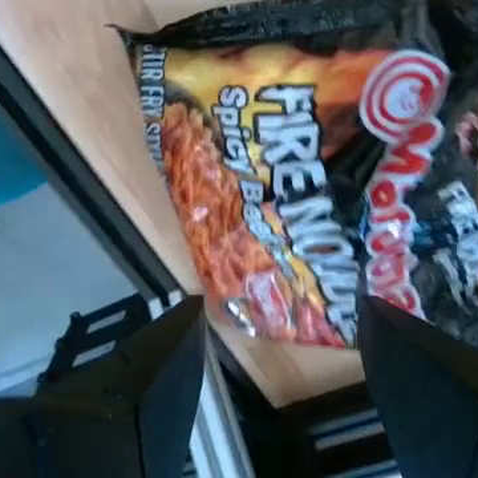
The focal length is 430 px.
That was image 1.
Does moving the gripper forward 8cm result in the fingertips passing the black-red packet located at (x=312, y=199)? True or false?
True.
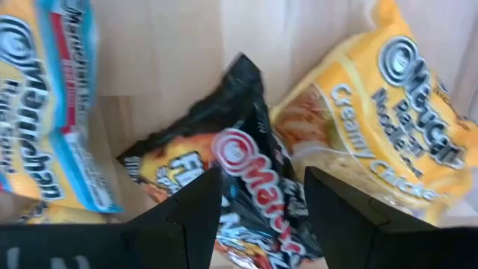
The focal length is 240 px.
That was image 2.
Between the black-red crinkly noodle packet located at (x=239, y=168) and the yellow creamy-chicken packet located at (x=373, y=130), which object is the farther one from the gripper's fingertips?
The yellow creamy-chicken packet.
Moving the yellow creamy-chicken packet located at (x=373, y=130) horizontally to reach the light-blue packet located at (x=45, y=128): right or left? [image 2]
Left.
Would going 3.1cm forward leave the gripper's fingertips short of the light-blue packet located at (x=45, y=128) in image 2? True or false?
False.
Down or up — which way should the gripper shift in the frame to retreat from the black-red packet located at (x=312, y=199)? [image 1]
Down.
